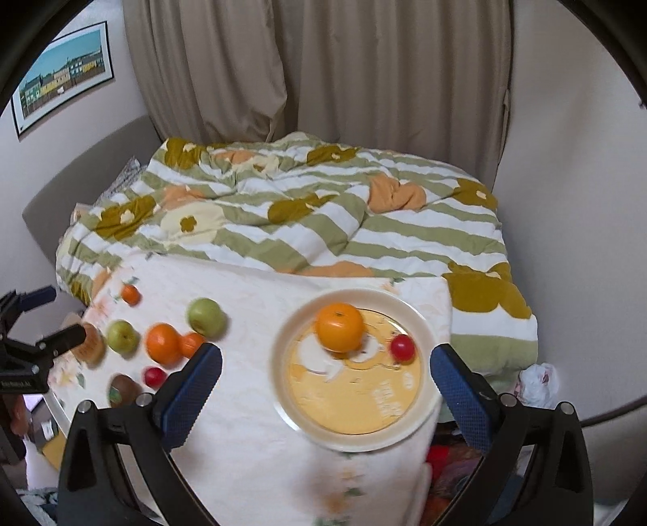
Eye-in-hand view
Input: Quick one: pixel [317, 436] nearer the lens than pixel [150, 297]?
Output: yes
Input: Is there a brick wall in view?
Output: no
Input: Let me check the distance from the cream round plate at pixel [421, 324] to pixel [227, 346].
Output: 25.0cm
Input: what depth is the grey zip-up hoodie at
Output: not in this picture
